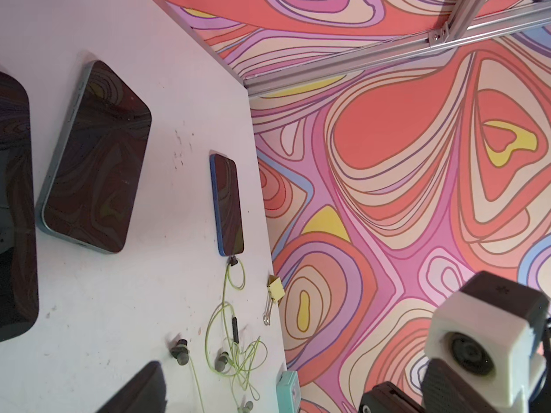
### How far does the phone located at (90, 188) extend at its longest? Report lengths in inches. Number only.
5.9

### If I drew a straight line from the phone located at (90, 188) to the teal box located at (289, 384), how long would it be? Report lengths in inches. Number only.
20.3

